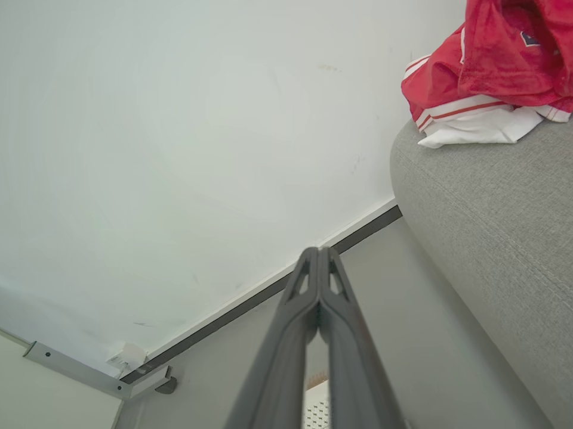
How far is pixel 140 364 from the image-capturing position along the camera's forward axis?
1.02 m

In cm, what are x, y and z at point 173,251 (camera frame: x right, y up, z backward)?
(-31.3, -10.5, -84.7)

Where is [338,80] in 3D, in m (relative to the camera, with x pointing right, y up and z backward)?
(0.112, 0.289, -0.640)

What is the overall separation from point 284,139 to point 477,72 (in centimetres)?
50.8

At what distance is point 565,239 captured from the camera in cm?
17.2

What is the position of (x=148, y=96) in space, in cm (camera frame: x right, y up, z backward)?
(-28.3, 24.5, -65.6)

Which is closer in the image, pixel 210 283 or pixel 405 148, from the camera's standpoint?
pixel 405 148

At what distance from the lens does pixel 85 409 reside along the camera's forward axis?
820mm

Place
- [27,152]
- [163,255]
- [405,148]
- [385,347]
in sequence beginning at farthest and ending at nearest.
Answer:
[163,255]
[27,152]
[385,347]
[405,148]

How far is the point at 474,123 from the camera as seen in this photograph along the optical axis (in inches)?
10.81

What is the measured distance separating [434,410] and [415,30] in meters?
0.72

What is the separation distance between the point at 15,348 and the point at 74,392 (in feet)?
0.62

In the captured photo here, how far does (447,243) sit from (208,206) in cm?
61.3

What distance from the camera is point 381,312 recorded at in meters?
0.63

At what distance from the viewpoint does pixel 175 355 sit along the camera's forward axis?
41.47 inches

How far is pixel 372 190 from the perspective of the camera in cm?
77.0

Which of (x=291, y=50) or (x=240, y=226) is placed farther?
(x=240, y=226)

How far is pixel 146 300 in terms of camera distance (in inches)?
36.70

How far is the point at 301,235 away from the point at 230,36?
49.0cm

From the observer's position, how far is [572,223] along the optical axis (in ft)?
0.56

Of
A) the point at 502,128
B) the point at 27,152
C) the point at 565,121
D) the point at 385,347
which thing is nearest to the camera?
the point at 565,121

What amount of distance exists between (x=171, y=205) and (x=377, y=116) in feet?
1.81

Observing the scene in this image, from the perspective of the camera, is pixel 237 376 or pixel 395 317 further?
pixel 237 376
